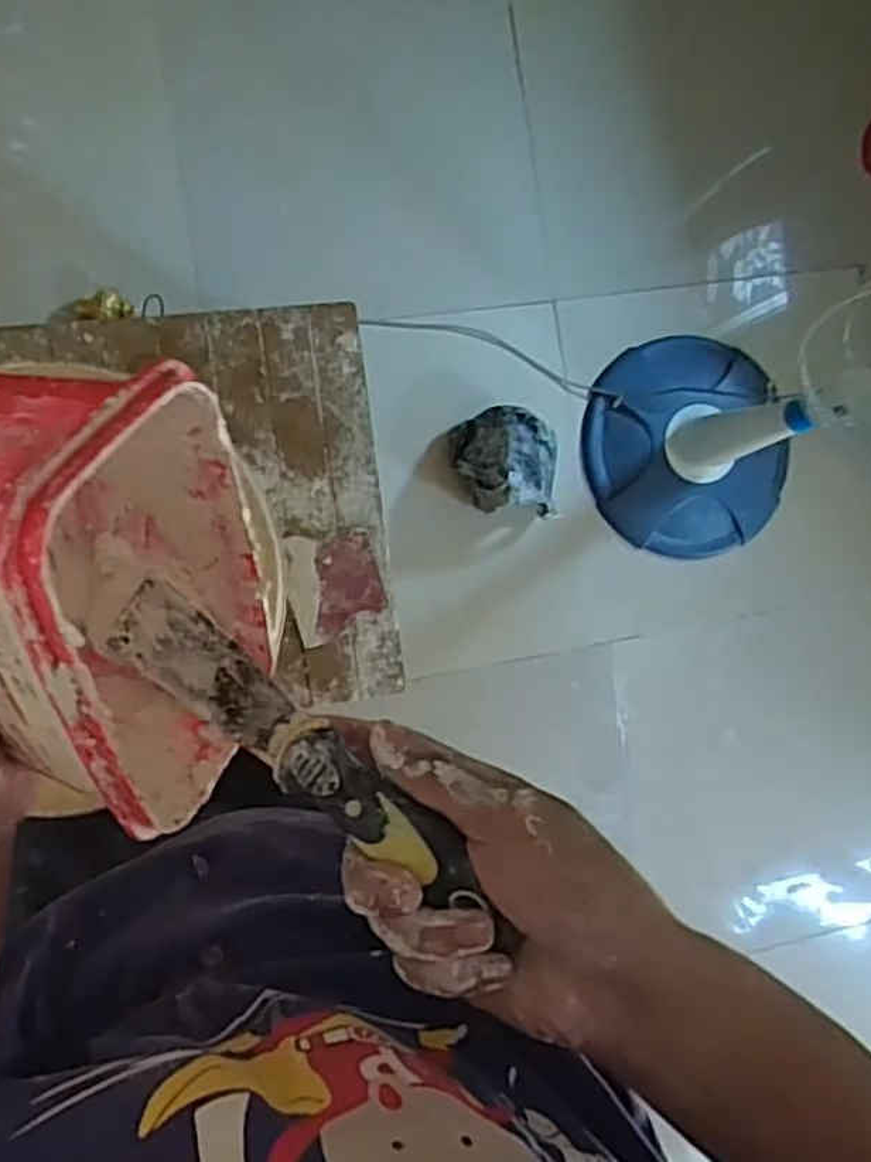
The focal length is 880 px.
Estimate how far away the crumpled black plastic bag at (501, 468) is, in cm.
145.1
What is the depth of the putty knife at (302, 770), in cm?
34.4
